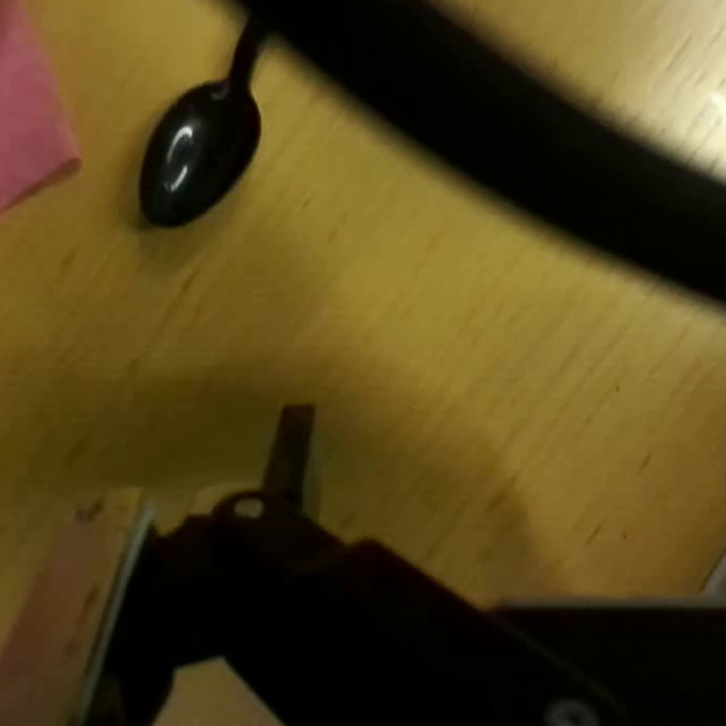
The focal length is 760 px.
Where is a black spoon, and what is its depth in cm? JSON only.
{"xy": [206, 133], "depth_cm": 26.5}
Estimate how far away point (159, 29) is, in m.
0.28
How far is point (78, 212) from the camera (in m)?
0.28
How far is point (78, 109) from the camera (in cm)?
28.3
